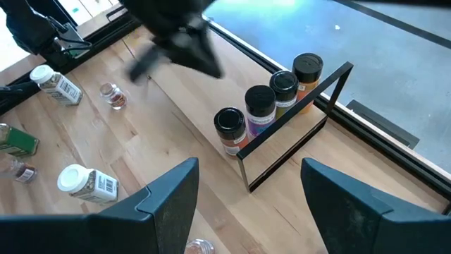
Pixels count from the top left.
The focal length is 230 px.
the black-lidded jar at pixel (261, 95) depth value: 33.2 cm
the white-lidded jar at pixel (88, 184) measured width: 5.6 cm
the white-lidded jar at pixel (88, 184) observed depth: 38.1 cm
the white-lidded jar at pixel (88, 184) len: 10.7 cm
